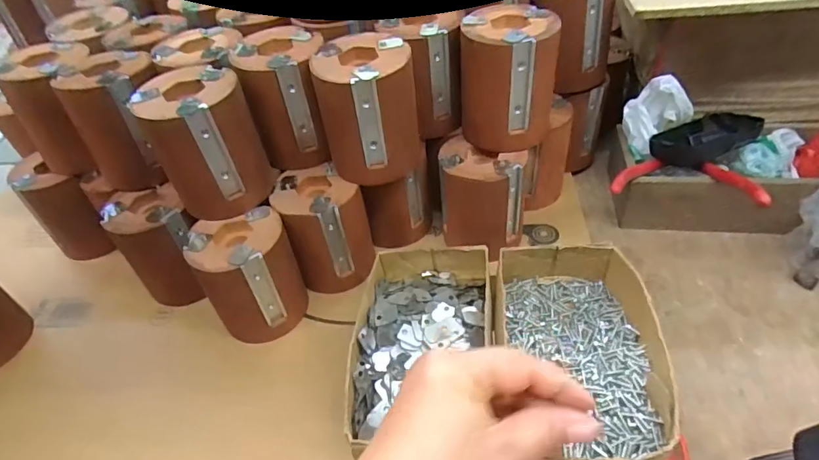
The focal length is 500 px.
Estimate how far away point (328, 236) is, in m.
0.427
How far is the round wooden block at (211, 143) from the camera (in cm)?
40.4
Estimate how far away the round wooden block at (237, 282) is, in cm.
43.1
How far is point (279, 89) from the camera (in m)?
0.410
